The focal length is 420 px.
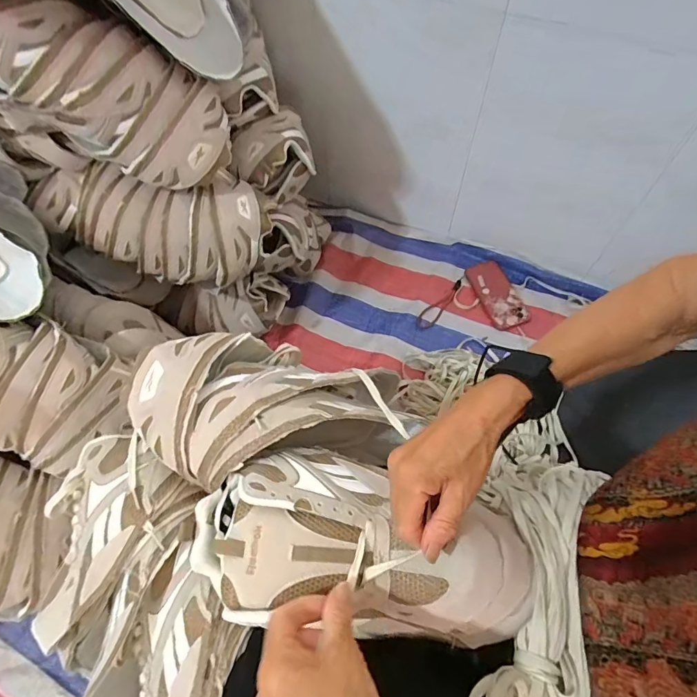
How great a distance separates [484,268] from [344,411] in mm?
593

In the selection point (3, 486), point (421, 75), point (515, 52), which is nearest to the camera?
point (3, 486)

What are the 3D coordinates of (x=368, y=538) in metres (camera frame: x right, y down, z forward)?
(0.016, 0.150, 0.330)

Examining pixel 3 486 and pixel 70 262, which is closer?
pixel 3 486

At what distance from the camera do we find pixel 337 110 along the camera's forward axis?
2.594 ft

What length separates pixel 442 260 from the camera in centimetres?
93.0

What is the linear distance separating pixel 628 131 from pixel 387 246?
473 millimetres

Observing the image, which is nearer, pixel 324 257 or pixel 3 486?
pixel 3 486

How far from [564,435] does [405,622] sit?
470 mm

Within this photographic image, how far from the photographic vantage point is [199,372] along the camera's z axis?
0.39m

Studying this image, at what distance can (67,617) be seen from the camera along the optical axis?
0.40 m

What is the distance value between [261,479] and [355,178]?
726 mm

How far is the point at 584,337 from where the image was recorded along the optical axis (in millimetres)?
318

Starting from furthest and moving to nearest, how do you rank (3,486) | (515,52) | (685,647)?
1. (515,52)
2. (3,486)
3. (685,647)

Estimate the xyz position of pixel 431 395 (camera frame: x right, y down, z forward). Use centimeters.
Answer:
(14.9, 8.5, 75.0)

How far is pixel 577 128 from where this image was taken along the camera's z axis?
0.63m

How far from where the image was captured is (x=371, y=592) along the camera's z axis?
320mm

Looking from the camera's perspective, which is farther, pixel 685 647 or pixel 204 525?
pixel 204 525

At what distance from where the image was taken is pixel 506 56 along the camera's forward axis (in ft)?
2.01

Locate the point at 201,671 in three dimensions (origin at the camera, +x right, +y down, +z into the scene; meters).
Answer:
(-0.128, 0.283, 0.368)

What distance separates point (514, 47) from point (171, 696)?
2.811ft

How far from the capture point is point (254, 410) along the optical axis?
38.7 cm

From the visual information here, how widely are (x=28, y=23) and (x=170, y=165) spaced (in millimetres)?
187
